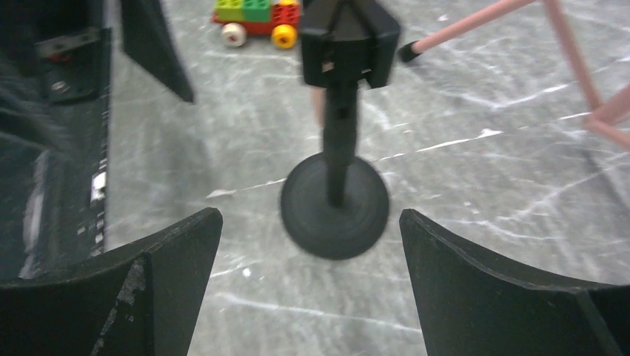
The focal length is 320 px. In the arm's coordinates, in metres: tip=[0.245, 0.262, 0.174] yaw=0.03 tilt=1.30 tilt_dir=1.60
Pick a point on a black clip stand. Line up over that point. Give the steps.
Black clip stand: pixel (335, 196)
Spot straight below the gripper: (319, 270)
Offset right in the image ≈ 0.016 m
Offset up in the image ≈ 0.060 m
Image right, in the arm's axes = (cos(yaw), sin(yaw)) = (cos(0.03), sin(0.03)) = (1.000, 0.030)
Image up, in the arm's axes = (-sin(yaw), cos(yaw)) = (-0.030, 1.000)
Move = offset right × image right + offset up × image up = 0.016 × (1.000, 0.030) + 0.060 × (-0.030, 1.000) = (0.014, 0.060) m
Goal = tip + move = (0.245, 0.262) + (0.014, 0.060) = (0.259, 0.322) m
Distance to move = √(0.014² + 0.060²) = 0.062 m
Lined up to begin with (within 0.02 m)? 0.062 ≥ 0.02, so no
